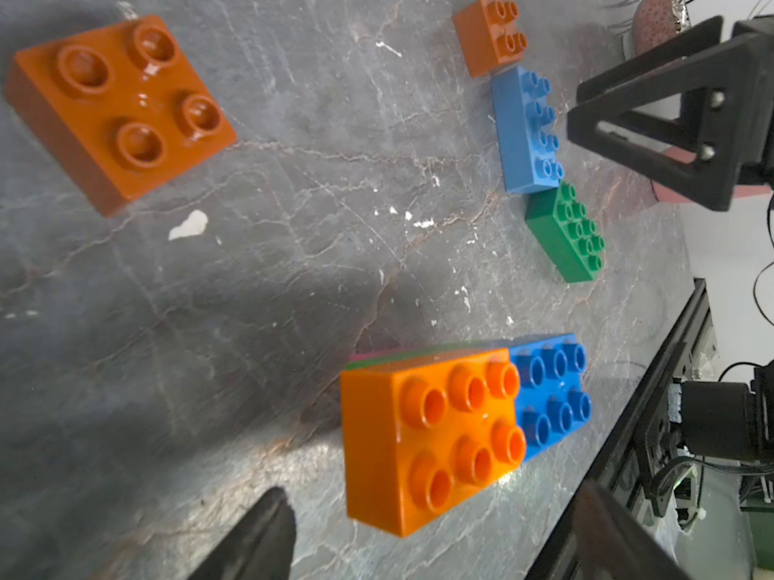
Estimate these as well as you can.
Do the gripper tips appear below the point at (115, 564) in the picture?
No.
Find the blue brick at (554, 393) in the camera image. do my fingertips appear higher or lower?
Lower.
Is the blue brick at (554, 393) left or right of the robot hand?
Right.
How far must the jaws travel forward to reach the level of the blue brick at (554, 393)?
About 2.0 in.
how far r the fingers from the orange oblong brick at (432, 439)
About 0.5 in.
